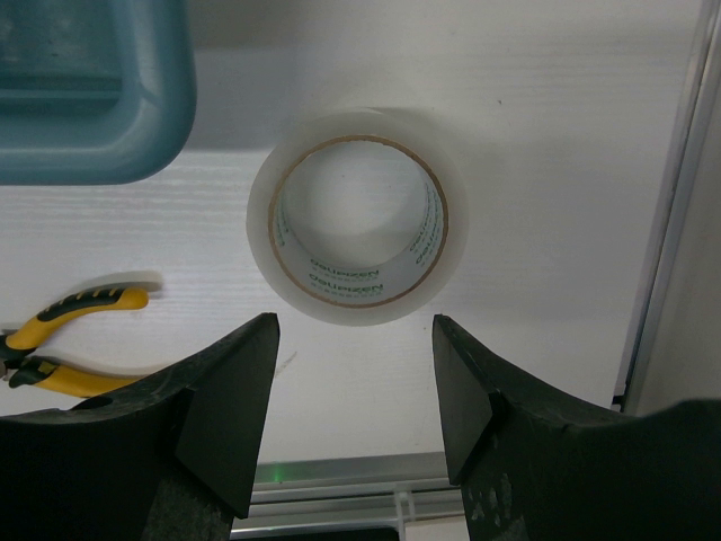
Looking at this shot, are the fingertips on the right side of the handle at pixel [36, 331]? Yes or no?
yes
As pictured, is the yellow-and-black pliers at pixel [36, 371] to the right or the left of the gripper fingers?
left
